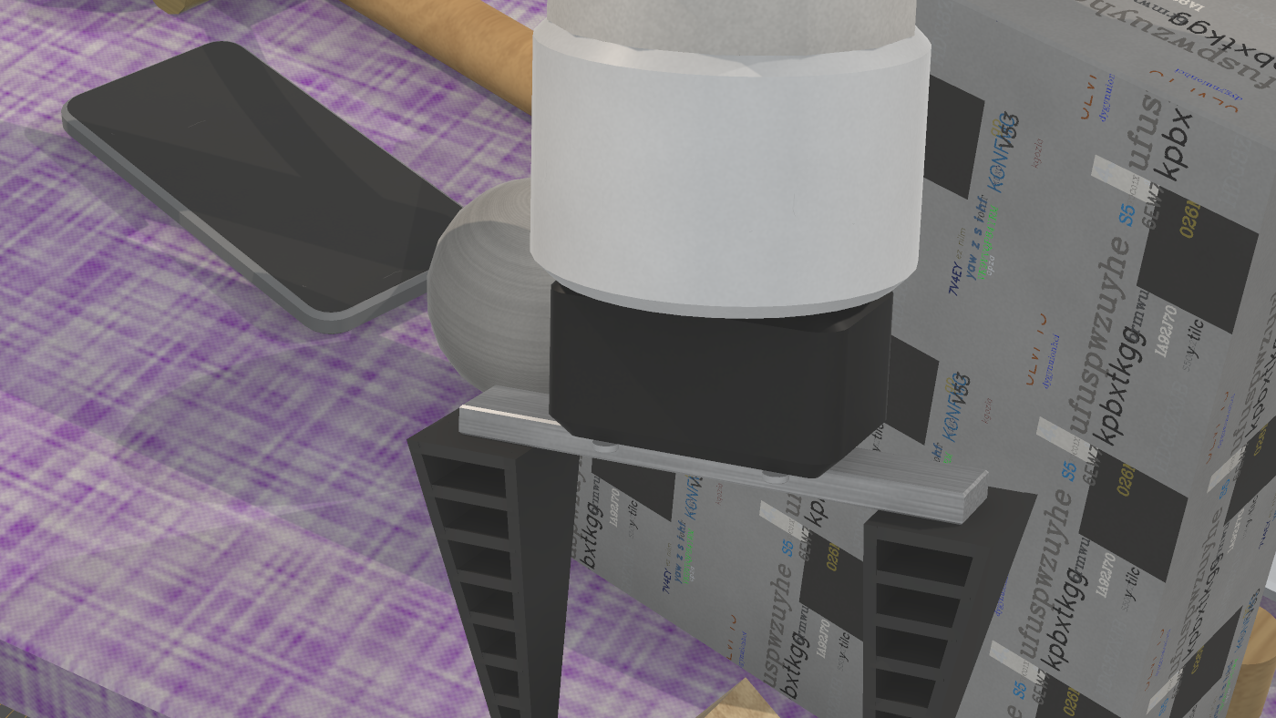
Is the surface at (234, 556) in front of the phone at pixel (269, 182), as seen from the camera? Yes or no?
yes
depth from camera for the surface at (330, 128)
Somewhere near 83.4 centimeters.
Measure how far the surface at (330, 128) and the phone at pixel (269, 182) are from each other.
roughly 3.6 centimeters
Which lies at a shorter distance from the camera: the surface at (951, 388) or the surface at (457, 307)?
The surface at (951, 388), by the look of it.
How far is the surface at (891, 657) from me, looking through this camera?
46.5 centimeters from the camera.
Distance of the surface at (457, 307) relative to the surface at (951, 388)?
Around 18.6 centimeters, point to point.
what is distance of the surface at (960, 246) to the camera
Close to 54.7 centimeters.
